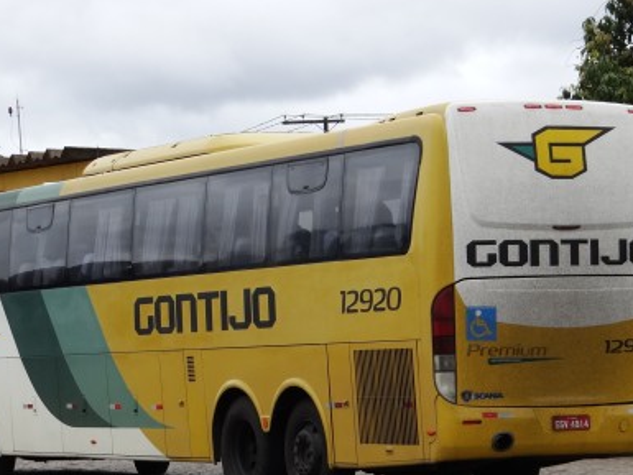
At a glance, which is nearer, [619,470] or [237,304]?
[237,304]

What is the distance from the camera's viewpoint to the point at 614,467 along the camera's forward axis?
2859 cm

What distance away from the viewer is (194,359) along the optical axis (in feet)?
73.0

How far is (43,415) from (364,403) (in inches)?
274

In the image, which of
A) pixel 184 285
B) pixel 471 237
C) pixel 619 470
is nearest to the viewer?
pixel 471 237

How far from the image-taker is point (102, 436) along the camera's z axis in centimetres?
2410

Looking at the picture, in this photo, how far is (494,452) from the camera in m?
18.6

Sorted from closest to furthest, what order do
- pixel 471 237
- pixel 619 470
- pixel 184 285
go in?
pixel 471 237 → pixel 184 285 → pixel 619 470

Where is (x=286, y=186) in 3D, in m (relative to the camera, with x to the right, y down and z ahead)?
(-0.28, -0.49, 20.65)

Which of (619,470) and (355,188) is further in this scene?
(619,470)

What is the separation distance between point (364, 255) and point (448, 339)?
1.40 metres

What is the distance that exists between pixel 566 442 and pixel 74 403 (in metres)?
7.72

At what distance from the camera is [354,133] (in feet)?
65.5

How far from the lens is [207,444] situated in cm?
2204

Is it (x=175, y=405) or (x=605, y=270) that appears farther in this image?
(x=175, y=405)

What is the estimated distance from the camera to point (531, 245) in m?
18.8

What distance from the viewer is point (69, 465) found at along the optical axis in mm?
31232

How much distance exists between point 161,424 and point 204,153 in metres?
2.95

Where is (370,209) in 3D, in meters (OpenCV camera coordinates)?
(0.49, -0.25, 19.48)

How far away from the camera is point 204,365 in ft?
72.4

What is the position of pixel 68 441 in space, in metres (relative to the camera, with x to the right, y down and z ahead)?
(-2.88, 2.36, 24.87)

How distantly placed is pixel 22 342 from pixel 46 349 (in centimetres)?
65

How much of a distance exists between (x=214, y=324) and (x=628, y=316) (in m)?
4.63
